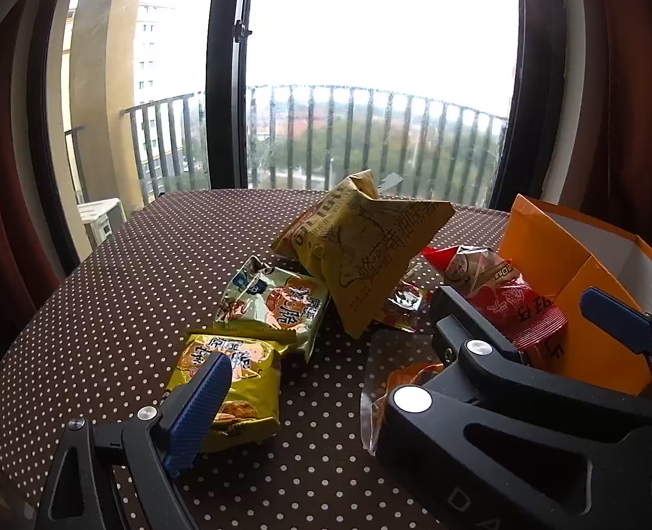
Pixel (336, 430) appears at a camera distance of 15.8 centimetres.
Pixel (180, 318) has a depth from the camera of 23.1 centimetres.
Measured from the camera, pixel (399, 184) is 72.1 centimetres away.
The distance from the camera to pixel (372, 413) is 16.9 centimetres.
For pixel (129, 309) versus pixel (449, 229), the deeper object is pixel (449, 229).
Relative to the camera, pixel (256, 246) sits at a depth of 34.3 centimetres.
